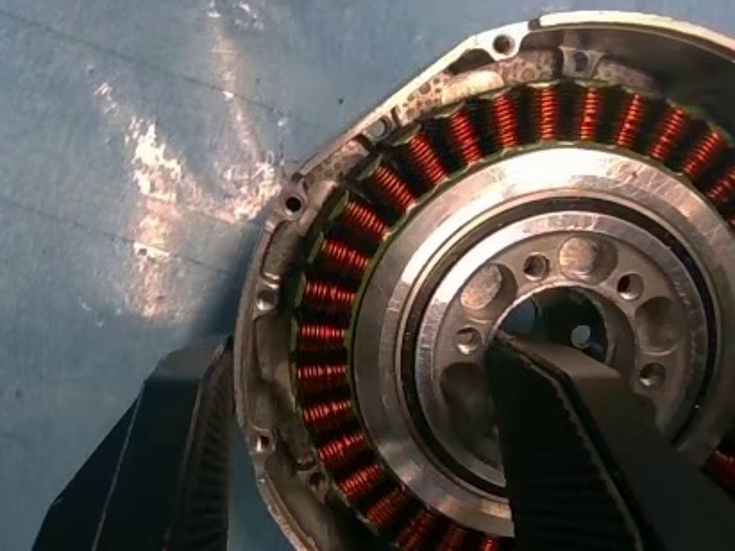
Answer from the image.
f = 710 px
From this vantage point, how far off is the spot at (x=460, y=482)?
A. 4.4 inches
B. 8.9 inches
A
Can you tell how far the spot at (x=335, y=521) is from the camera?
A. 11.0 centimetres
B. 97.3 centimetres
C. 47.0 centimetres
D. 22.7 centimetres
A
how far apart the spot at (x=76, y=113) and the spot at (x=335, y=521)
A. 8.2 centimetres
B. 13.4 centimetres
A
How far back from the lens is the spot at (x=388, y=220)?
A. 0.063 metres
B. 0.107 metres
B
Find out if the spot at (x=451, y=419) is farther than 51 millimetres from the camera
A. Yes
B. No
A
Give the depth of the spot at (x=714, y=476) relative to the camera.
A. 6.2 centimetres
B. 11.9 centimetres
B
